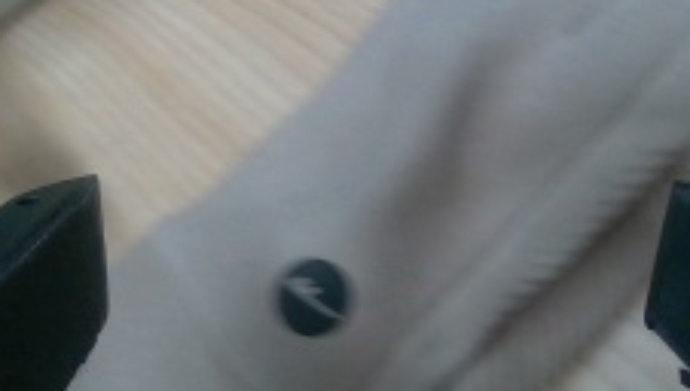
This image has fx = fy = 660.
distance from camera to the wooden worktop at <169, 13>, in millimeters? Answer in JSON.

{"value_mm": 237}

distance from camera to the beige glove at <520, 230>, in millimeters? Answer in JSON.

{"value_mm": 142}

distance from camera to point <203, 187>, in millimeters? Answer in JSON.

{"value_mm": 192}

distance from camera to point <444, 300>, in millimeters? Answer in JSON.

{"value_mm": 145}

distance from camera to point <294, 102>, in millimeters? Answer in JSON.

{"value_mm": 201}

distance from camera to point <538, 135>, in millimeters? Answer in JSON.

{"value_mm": 141}

